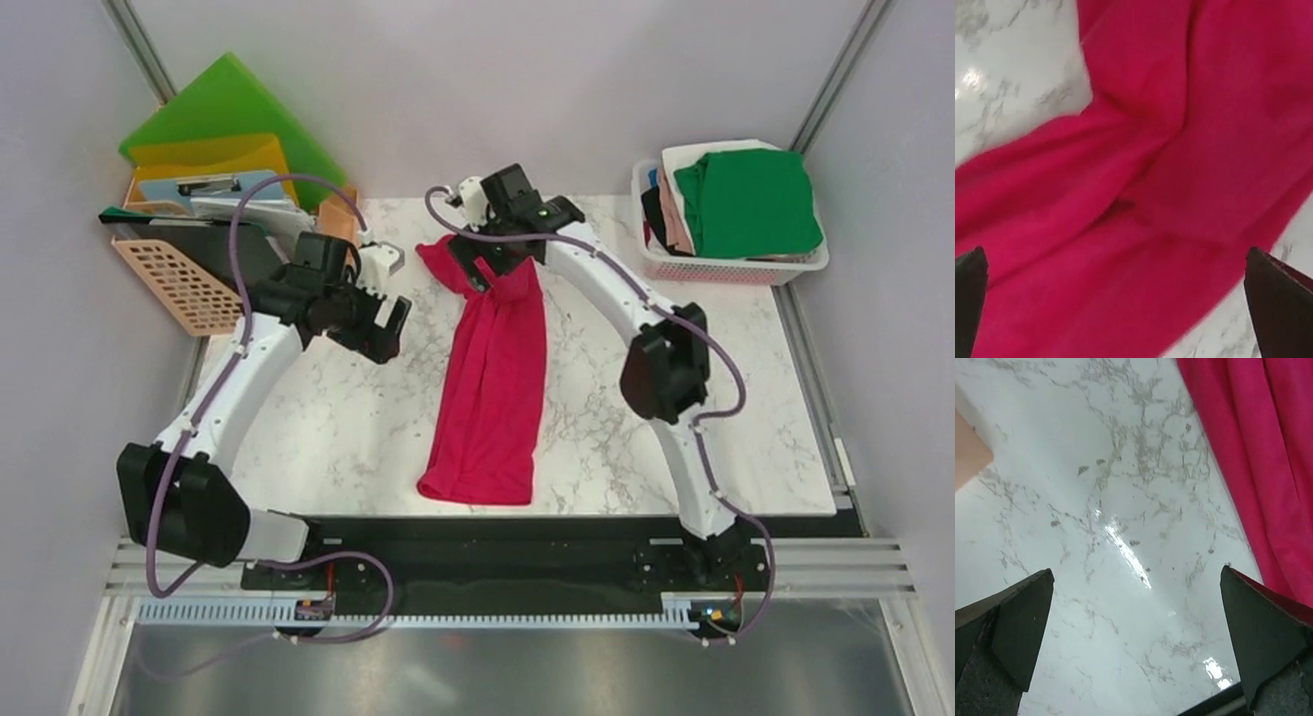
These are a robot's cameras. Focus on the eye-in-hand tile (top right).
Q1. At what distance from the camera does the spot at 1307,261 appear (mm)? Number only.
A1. 299

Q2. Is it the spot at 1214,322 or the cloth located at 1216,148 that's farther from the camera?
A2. spot at 1214,322

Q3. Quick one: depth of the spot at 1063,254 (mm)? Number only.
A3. 261

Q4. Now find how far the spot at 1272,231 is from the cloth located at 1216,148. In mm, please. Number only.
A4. 72

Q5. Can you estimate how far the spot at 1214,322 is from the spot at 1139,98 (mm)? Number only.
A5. 153

